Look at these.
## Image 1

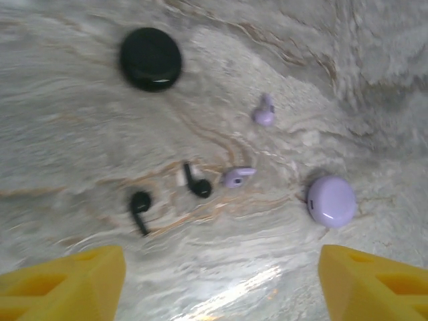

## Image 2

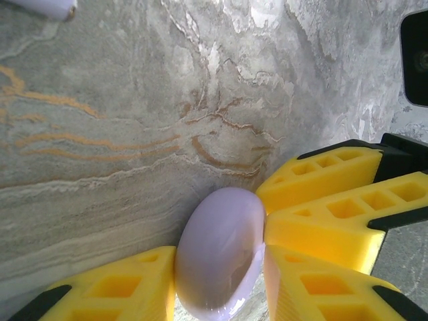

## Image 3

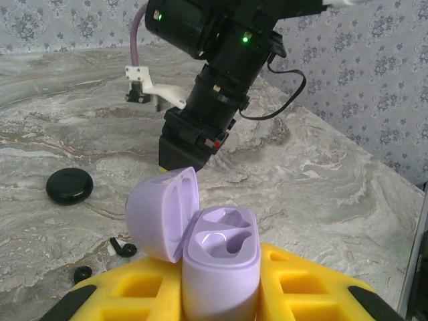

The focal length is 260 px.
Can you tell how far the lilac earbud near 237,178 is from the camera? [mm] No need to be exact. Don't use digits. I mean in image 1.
two hundred fifteen millimetres

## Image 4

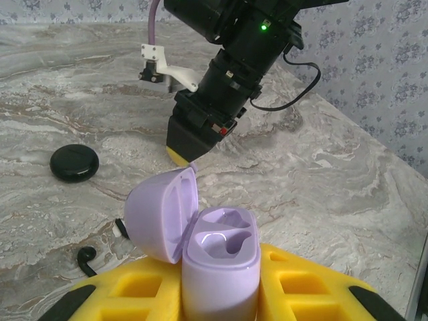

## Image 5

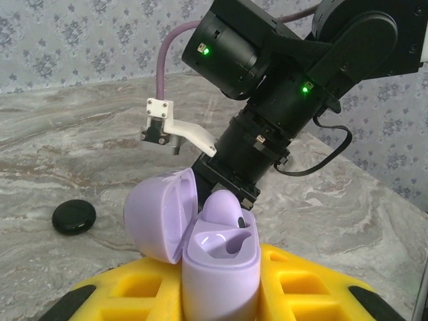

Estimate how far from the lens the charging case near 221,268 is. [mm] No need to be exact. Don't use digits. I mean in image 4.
sixty millimetres

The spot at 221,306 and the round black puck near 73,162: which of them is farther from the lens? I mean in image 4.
the round black puck near 73,162

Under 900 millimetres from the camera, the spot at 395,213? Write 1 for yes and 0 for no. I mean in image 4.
1

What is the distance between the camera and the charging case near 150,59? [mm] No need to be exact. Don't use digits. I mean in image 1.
one hundred ninety-two millimetres

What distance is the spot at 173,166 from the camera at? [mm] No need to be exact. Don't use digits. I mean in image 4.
three hundred fifty-four millimetres

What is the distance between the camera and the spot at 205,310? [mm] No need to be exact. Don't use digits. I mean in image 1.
two hundred two millimetres

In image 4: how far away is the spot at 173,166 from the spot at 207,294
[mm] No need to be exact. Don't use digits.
three hundred millimetres

